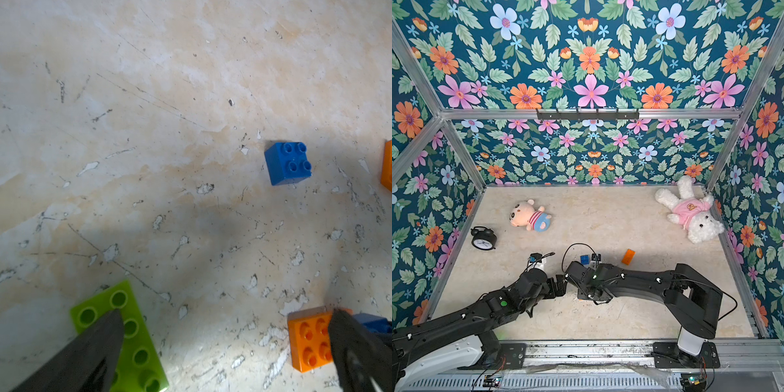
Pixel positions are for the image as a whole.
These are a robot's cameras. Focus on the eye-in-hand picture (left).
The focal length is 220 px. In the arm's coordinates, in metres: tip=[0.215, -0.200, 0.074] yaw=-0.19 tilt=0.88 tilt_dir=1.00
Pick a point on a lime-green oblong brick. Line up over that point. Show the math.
Lime-green oblong brick: at (141, 339)
Where the gripper would land: (191, 305)
Gap right in the picture ≈ -0.032 m
Gap up in the picture ≈ -0.014 m
Picture right, in the arm's axes = (cos(yaw), sin(yaw)) = (cos(-0.19), sin(-0.19)) = (0.982, -0.189)
Picture up, in the arm's axes = (-sin(yaw), cos(yaw)) = (0.189, 0.982)
Move = gap right * picture right + gap up * picture up = -0.032 * (0.982, -0.189) + (-0.014) * (0.189, 0.982) = (-0.034, -0.008) m
Target = tip + move = (0.215, -0.200) + (-0.034, -0.008) = (0.181, -0.208) m
Distance to move = sqrt((-0.034)^2 + (-0.008)^2) = 0.035 m
Already lined up (within 0.02 m)? 0.035 >= 0.02, so no
